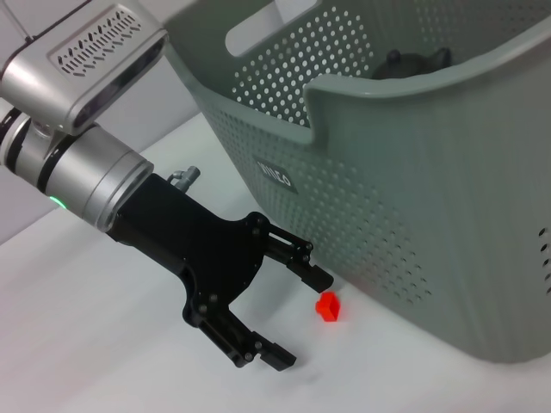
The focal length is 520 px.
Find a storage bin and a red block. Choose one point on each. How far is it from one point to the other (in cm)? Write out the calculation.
Storage bin: at (448, 215), depth: about 21.9 cm
Red block: at (327, 307), depth: about 37.2 cm
Offset in the image plane: about 7.7 cm
Depth offset = 37.2 - 21.9 = 15.3 cm
Straight-line distance = sqrt(offset in the image plane^2 + depth offset^2) = sqrt(7.7^2 + 15.3^2) = 17.1 cm
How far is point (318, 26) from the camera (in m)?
0.518
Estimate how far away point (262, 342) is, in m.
0.337
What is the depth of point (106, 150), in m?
0.305
